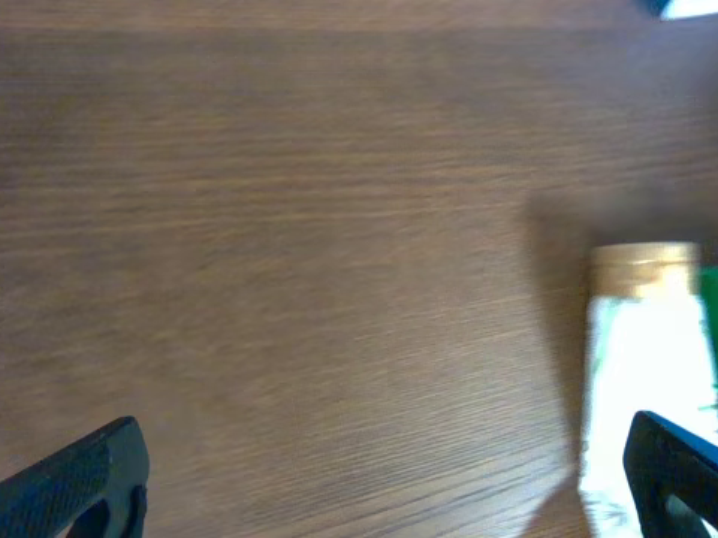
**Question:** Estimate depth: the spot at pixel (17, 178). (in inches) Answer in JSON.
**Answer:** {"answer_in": 9.0}

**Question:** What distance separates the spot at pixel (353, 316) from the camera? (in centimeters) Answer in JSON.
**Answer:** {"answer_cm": 25.1}

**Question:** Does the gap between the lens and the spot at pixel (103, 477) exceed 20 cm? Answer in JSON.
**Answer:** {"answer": false}

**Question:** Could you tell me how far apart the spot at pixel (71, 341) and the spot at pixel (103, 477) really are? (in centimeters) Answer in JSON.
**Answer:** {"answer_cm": 16.7}

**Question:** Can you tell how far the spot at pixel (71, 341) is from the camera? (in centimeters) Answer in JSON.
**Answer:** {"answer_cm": 22.7}

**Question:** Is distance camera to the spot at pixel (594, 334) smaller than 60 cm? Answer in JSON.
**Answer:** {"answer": true}

